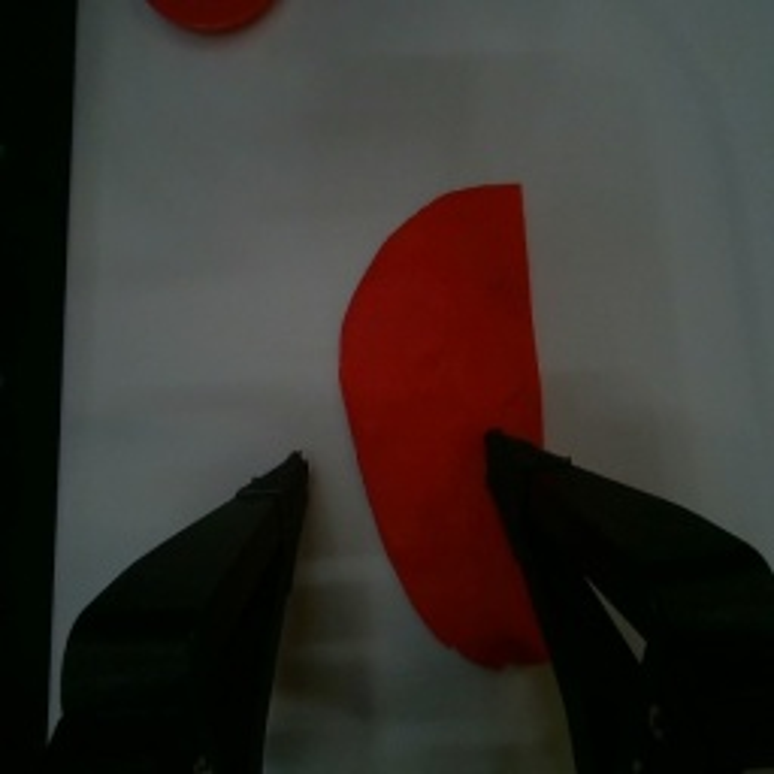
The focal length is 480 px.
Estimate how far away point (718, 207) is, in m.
0.17
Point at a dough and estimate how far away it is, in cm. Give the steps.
Position in the image: (458, 394)
Edges: (354, 439), (541, 421)
Size in the image = √((541 − 354)² + (439 − 421)²) = 188 px
Actual size ≈ 5.9 cm
Depth = focal length × actual size ÷ size in the image = 480 × 5.9 ÷ 188 = 15.1 cm
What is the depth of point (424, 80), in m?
0.17
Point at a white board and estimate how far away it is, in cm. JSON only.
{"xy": [182, 273], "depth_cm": 15.7}
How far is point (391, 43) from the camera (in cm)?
16.8
